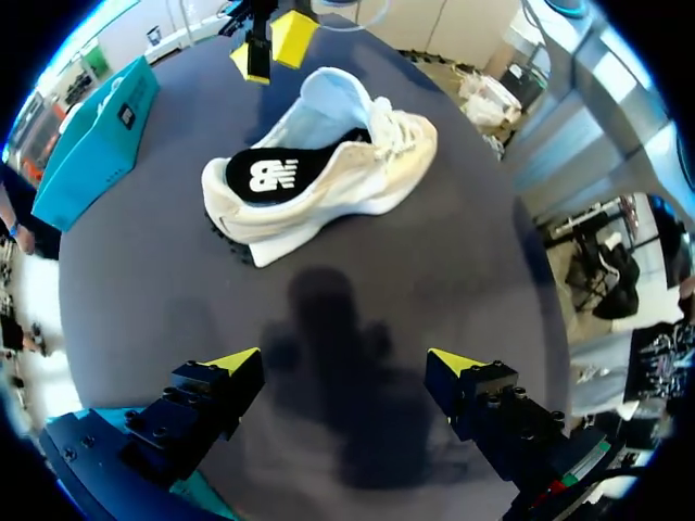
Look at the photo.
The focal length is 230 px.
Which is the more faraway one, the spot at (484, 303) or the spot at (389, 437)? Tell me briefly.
The spot at (484, 303) is more distant.
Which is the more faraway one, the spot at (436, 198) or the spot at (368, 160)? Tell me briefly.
The spot at (436, 198) is more distant.
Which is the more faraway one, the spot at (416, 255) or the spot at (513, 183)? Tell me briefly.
The spot at (513, 183) is more distant.
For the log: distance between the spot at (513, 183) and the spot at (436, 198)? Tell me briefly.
Just about 18.8 cm.
